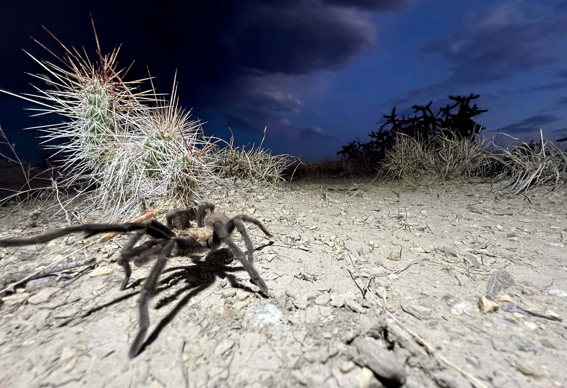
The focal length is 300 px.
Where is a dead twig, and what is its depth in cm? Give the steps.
Position in the image: (182, 364)
Endpoints: (181, 339), (186, 387)
Size in pixels = √((186 - 181)² + (387 - 339)²) = 48 px
Actual size ≈ 1.3 cm
Distance from the camera = focal length × actual size / size in pixels = 300 × 1.3 / 48 = 8.1 cm
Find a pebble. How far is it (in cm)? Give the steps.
Position in the image: (381, 361)
Endpoints: (356, 338), (404, 382)
Size in pixels = √((404 - 356)² + (382 - 338)²) = 65 px
Actual size ≈ 1.7 cm
Distance from the camera = focal length × actual size / size in pixels = 300 × 1.7 / 65 = 7.8 cm
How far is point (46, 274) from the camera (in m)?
0.120
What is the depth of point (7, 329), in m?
0.095
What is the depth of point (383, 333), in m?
0.090
